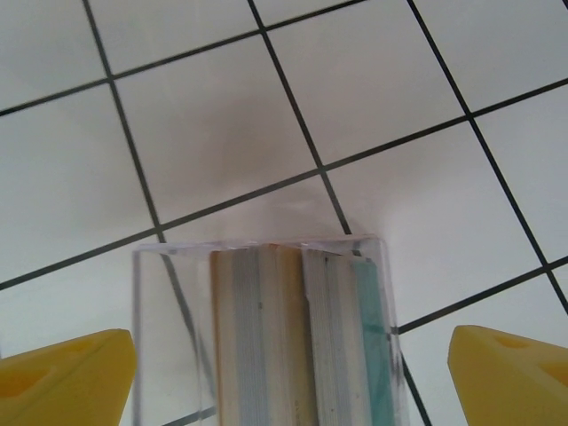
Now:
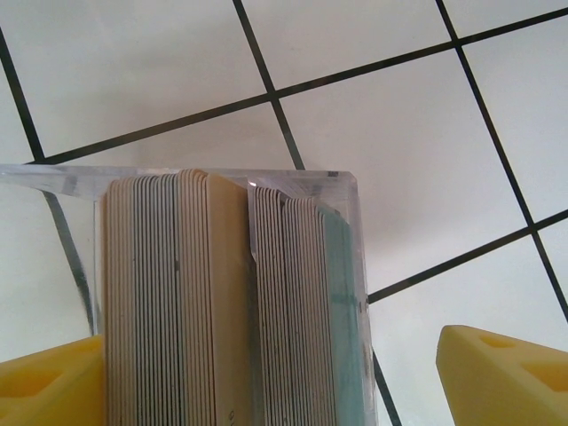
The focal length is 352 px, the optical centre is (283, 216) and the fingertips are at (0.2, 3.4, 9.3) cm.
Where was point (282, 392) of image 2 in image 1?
[330, 391]
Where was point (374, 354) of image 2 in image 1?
[409, 374]
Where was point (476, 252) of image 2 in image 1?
[496, 289]
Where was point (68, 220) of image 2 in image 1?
[178, 274]
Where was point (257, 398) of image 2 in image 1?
[313, 395]
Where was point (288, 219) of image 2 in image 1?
[331, 270]
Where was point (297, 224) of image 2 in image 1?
[337, 272]
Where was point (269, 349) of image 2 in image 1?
[320, 361]
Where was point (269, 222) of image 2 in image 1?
[317, 272]
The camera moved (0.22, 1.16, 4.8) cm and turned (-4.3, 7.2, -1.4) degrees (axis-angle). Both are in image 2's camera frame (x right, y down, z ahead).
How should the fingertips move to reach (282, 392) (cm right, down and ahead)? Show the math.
Same point in image 1: (330, 391)
Lens distortion: small
Corrected for the turn = (330, 391) rotated by (4.3, -7.2, 1.4) degrees = (281, 358)
Disparity in y = 358 - 392 = -34 px
Pixels from centre = 358 - 216 = 142 px
Depth = (focal length * move down - pixels from centre * move ahead) / disparity = (352 * 1.16 - 142 * 4.8) / (-34) = (408.32 - 681.6) / (-34) = -273.28 / (-34) = 8.0 cm
Right of the camera = (x - centre x) * depth / focal length = (282 - 283) * 8.0 / 352 = 0.0 cm
Down from the camera = (y - centre y) * depth / focal length = (392 - 216) * 8.0 / 352 = 4.0 cm
Offset = (right, down, depth) - fingertips = (0.0, 4.0, 8.0) - (0.2, 3.4, 9.3) = (-0.2, 0.6, -1.3) cm
Between the fingers? yes
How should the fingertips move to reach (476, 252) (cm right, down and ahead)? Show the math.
Same point in image 1: (496, 289)
Lens distortion: small
Corrected for the turn = (496, 289) rotated by (4.3, -7.2, 1.4) degrees = (436, 262)
Disparity in x = 436 - 476 = -40 px
Pixels from centre = 436 - 283 = 153 px
Depth = (focal length * move right - pixels from centre * move ahead) / disparity = (352 * 0.22 - 153 * 4.8) / (-40) = (77.44 - 734.4) / (-40) = -656.96 / (-40) = 16.4 cm
Right of the camera = (x - centre x) * depth / focal length = (476 - 283) * 16.4 / 352 = 9.0 cm
Down from the camera = (y - centre y) * depth / focal length = (252 - 216) * 16.4 / 352 = 1.7 cm
Offset = (right, down, depth) - fingertips = (9.0, 1.7, 16.4) - (0.2, 3.4, 9.3) = (8.8, -1.7, 7.1) cm
Between the fingers? no
